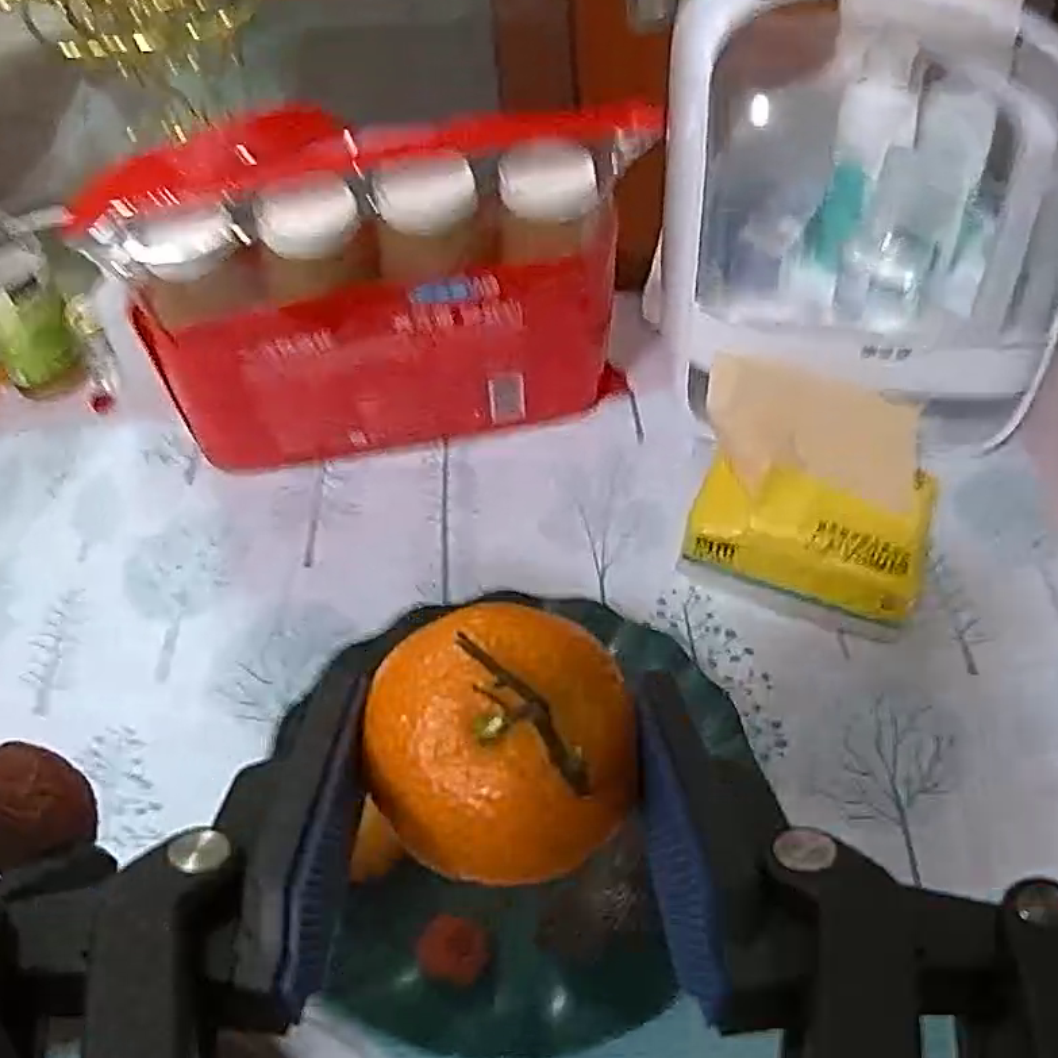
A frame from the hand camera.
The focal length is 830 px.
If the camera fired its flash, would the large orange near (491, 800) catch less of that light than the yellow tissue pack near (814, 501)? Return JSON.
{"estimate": "no"}
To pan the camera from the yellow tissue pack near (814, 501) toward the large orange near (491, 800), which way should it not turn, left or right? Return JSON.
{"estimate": "right"}
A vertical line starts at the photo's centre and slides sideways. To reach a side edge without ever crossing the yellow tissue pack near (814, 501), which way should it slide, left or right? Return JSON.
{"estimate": "left"}
